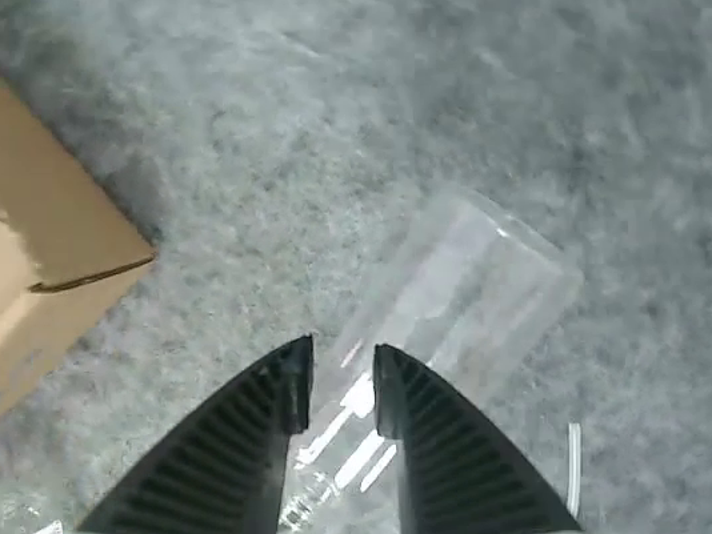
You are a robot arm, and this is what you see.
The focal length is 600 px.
Q: Does the point at (x=290, y=83) sit beyond the 8 centimetres mark from the camera? Write 1 for yes and 0 for no.
A: 1
Q: From the camera's point of view, which is nearer: the point at (x=644, y=197) or the point at (x=34, y=3)?
A: point at (x=644, y=197)
Q: is the point at (x=279, y=393) further away than 26 centimetres from cam
Write 1 for yes and 0 for no.
A: 0
Q: What depth does the camera see the point at (x=470, y=187) at in centimeters? Digits only.
A: 17
Q: What depth does the camera see the point at (x=174, y=445) at in centimeters? Digits only.
A: 10
Q: What's the distance from my viewpoint to the point at (x=551, y=73) in centimeters? Digits only.
A: 15
Q: Report the point-to-point distance between the point at (x=470, y=187) and the point at (x=174, y=445). (in centimeters) Digits only.
A: 10
Q: how far is the point at (x=279, y=393) from the point at (x=644, y=197) in real life
(in centimeters) Digits only.
A: 11
